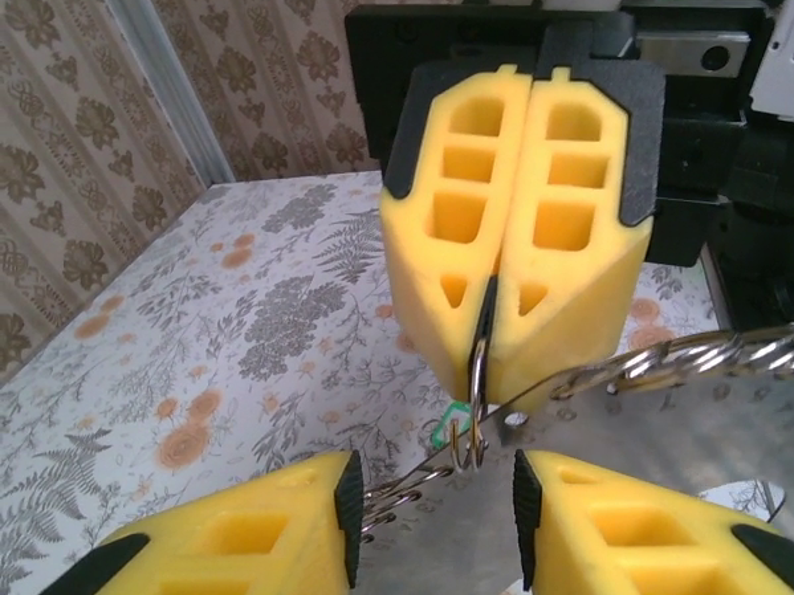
What advance is still needed to bring the fingertips level with the flat silvery plate at 689,432, in cm?
=> 1.1
gripper has to go left to reach the flat silvery plate at 689,432? (Y/N)
=> N
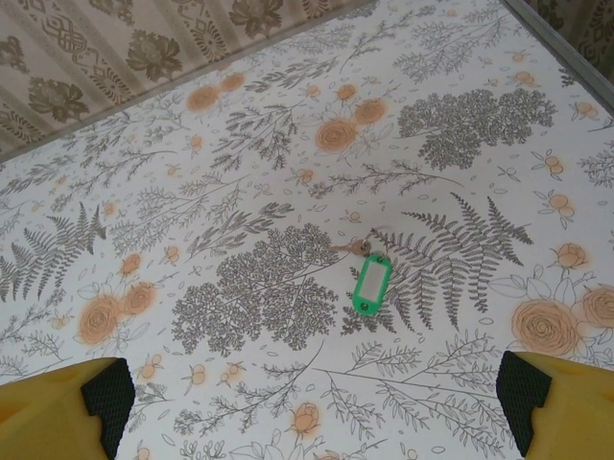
What advance is still needed to bring the fingertips level with the green-tagged key at 369,281, in cm?
=> 17.6
gripper has to go left to reach the green-tagged key at 369,281? (Y/N)
=> N
